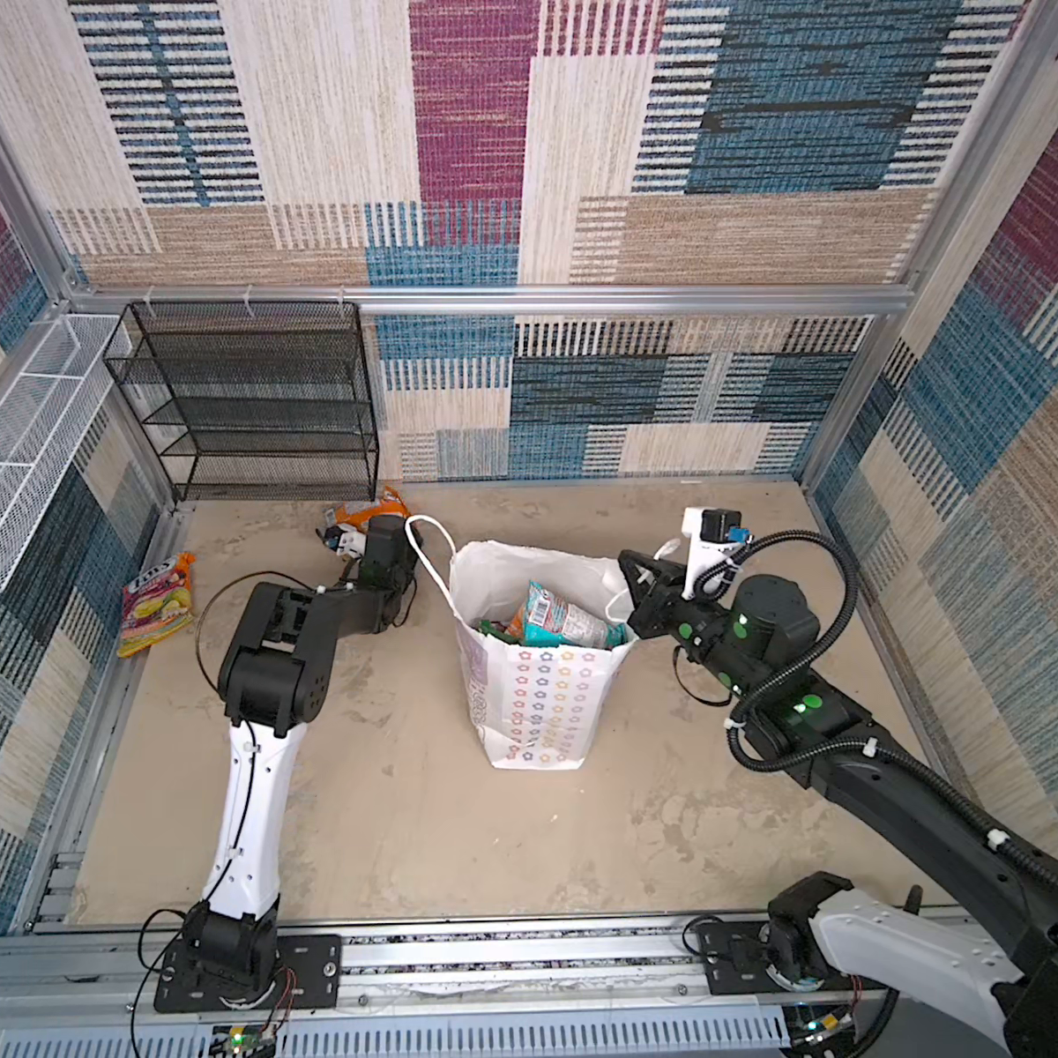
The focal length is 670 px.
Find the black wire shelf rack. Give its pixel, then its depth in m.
(238, 400), 1.132 m
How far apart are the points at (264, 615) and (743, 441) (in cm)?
95.5
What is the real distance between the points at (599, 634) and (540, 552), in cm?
13.0
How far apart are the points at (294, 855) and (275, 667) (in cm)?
33.0
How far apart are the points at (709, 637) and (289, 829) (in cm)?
56.7
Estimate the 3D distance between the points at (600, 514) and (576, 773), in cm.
48.3
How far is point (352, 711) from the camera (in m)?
0.96
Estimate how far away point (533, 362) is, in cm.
110.0
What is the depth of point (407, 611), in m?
1.01
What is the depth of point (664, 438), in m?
1.23
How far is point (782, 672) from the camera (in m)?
0.57
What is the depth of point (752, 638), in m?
0.58
